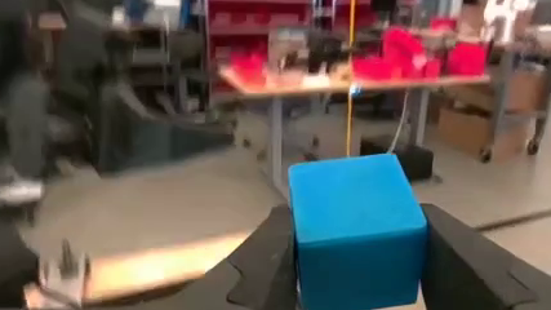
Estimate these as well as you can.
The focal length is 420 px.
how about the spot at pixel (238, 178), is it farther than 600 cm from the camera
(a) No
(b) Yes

a

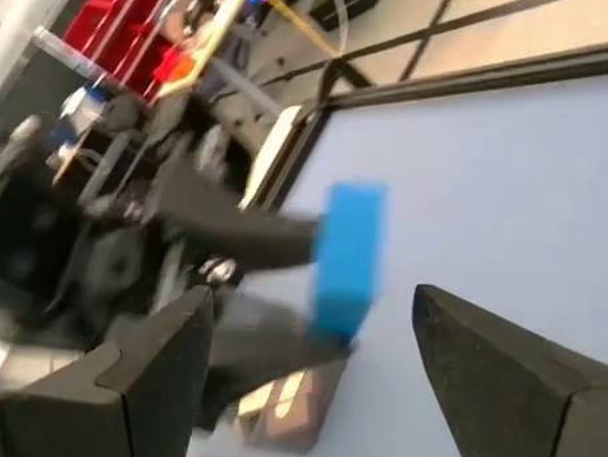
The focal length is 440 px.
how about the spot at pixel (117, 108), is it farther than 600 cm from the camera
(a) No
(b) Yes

a

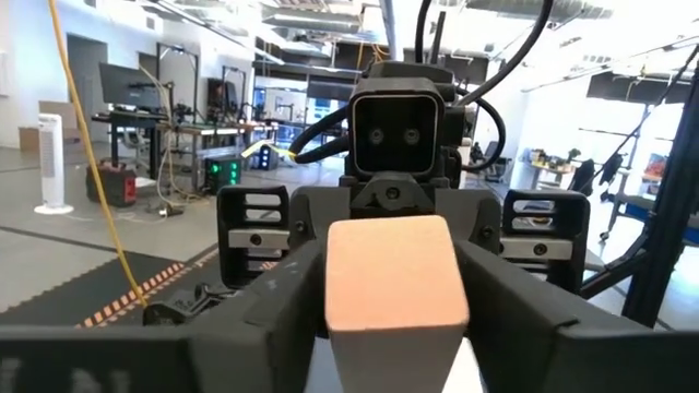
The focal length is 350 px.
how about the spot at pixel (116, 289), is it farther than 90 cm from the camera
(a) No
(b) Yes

b

